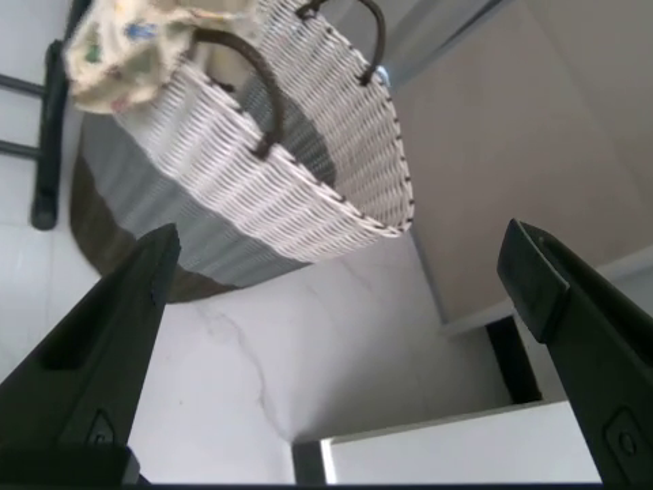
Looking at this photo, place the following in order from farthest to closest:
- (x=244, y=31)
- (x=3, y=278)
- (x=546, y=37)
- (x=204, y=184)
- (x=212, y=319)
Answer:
(x=546, y=37) > (x=212, y=319) > (x=3, y=278) > (x=204, y=184) > (x=244, y=31)

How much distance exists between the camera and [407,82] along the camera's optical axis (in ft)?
4.953

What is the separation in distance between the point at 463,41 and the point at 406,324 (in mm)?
877

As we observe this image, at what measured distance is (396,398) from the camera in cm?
106.9

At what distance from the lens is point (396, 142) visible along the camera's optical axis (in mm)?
644

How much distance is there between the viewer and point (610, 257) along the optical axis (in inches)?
40.81

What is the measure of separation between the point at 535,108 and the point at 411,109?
0.408 meters

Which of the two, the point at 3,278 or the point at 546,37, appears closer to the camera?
the point at 3,278

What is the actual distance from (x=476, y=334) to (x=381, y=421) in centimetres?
50.7

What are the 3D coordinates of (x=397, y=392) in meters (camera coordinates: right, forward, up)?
(0.172, 1.081, -0.359)

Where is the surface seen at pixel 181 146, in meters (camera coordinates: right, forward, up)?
(-0.162, 0.483, 0.110)

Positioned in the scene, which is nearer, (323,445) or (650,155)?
(323,445)

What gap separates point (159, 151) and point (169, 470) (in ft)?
1.675

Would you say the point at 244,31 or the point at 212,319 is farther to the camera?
the point at 212,319

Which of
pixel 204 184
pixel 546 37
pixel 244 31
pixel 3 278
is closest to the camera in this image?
pixel 244 31

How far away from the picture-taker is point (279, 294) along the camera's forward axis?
0.970 metres

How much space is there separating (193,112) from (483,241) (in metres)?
0.990

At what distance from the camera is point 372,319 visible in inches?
44.07

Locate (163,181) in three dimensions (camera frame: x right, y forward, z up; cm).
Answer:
(-19.8, 52.7, 7.7)

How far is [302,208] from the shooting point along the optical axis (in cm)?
51.3

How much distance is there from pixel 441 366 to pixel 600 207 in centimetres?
55.7

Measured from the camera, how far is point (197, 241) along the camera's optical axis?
0.594 m

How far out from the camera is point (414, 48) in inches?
66.63
